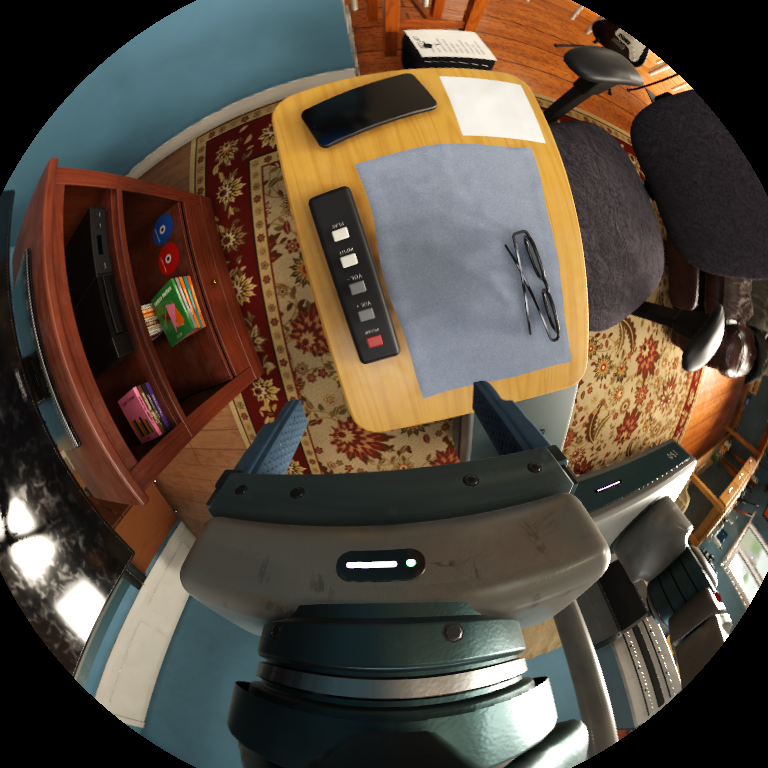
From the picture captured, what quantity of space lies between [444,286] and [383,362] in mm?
114

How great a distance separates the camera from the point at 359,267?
244mm

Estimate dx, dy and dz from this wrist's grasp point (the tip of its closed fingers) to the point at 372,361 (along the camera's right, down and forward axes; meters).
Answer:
(-0.015, -0.038, 0.124)

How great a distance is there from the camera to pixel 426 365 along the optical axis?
0.306m

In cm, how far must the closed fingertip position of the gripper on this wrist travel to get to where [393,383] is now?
15.4

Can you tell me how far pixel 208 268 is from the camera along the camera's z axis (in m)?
0.698

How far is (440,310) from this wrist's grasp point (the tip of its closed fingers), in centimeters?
16.3

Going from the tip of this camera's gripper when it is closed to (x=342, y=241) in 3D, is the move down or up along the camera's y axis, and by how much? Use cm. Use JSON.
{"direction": "up", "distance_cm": 15.8}

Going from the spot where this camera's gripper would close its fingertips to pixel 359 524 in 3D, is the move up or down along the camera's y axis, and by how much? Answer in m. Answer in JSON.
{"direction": "down", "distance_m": 0.023}

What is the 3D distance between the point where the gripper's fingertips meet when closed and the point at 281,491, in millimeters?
102

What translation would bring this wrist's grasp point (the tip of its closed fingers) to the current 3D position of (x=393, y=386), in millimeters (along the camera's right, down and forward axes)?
(9, -10, 155)

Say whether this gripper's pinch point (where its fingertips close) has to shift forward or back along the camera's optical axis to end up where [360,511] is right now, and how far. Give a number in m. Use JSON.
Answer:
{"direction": "back", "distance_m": 0.102}

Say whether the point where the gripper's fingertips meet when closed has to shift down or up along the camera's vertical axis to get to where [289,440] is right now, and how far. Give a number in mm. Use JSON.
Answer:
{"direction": "down", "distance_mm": 18}

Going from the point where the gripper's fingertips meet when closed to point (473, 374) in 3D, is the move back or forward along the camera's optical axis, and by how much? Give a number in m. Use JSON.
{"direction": "forward", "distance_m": 0.146}

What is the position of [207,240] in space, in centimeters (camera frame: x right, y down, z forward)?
(-65.1, -52.9, 68.9)

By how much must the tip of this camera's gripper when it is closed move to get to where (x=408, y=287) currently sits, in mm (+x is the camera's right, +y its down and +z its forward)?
(25, -120, 107)

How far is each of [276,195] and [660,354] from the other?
7.053 ft

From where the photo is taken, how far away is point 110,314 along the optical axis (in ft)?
1.123

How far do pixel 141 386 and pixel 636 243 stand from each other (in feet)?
4.055

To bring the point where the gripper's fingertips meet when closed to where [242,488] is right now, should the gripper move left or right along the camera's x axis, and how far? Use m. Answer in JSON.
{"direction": "left", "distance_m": 0.048}
